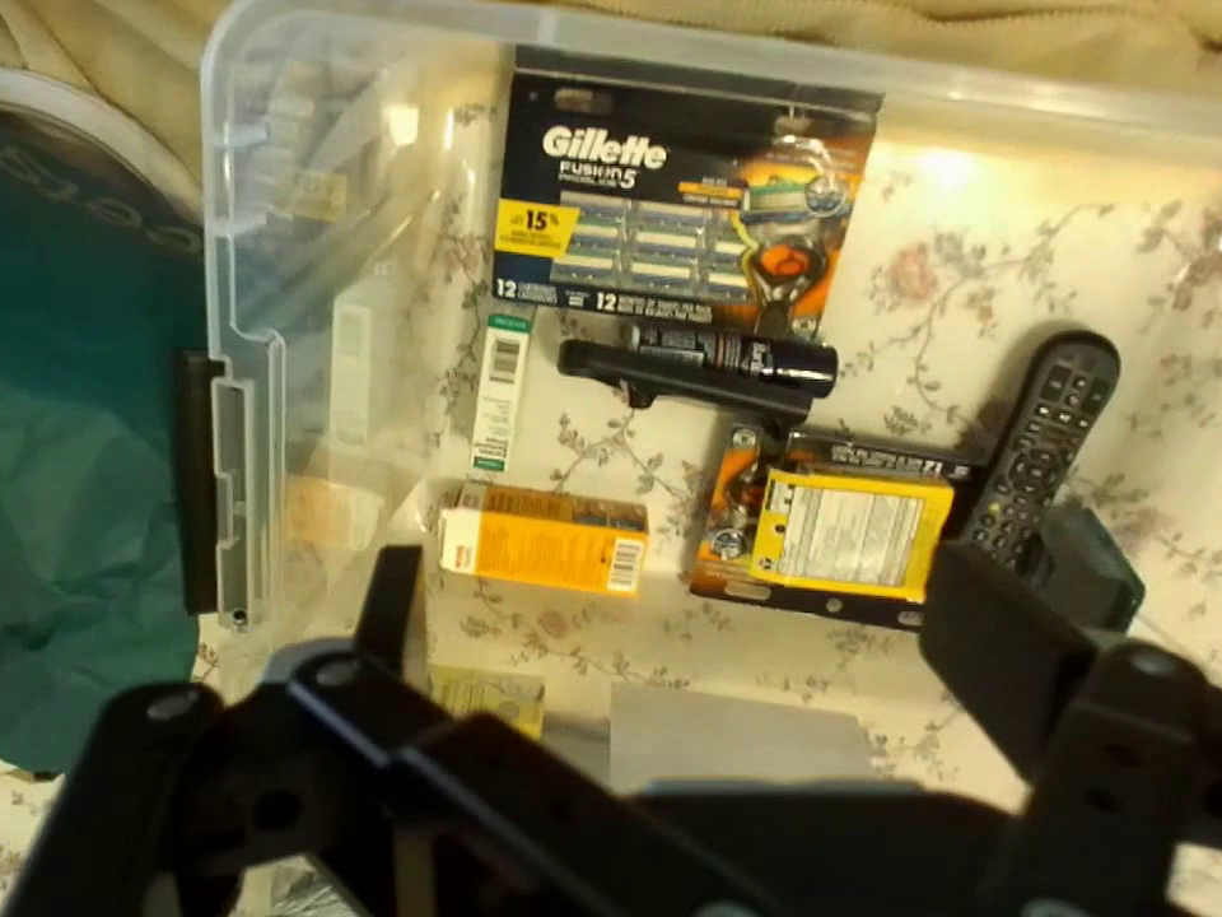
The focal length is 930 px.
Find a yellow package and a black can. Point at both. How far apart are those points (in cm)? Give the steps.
Yellow package: at (847, 539), depth ≈ 60.6 cm
Black can: at (796, 364), depth ≈ 57.2 cm
Difference across the image ≈ 11.8 cm
Depth difference = 60.6 - 57.2 = 3.4 cm
Distance = √(difference across the image² + depth difference²) = √(11.8² + 3.4²) = 12.3 cm
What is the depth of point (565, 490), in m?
0.644
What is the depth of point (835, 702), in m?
0.685
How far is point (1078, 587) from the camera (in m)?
0.567
